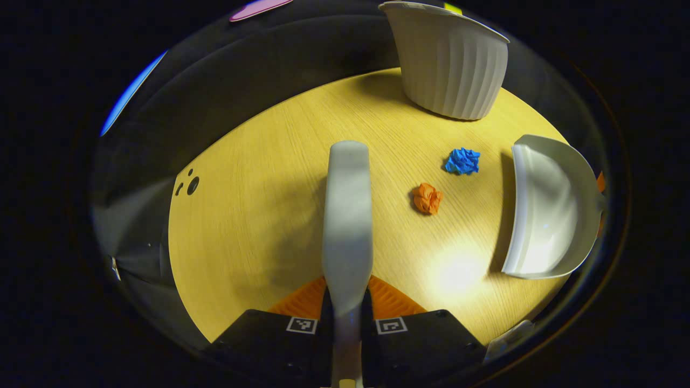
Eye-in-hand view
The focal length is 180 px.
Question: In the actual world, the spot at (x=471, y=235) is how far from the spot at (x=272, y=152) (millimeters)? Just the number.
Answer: 307

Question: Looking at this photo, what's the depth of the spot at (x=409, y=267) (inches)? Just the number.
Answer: 6

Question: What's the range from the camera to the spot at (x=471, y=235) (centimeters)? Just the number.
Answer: 15

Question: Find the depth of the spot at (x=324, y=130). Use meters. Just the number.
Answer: 0.25

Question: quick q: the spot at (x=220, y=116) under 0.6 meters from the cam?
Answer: yep

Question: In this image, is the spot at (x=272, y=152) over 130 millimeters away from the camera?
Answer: yep

